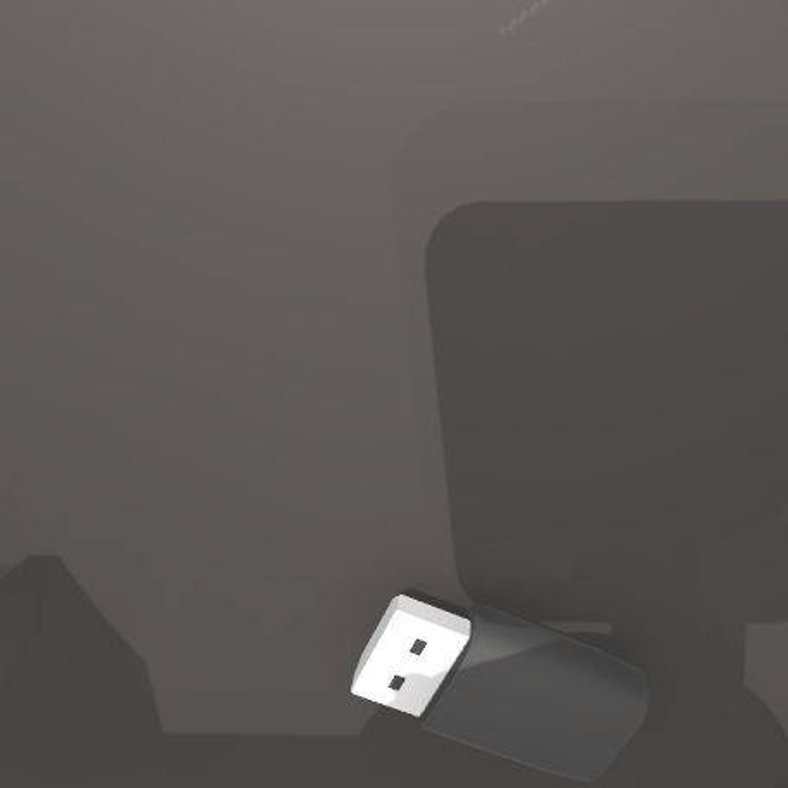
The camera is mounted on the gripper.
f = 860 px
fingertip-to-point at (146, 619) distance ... 0.042 m
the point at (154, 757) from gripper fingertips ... 0.055 m
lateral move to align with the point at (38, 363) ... 0.045 m left
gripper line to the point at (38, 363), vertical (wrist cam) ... 0.025 m up
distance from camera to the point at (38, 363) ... 0.088 m
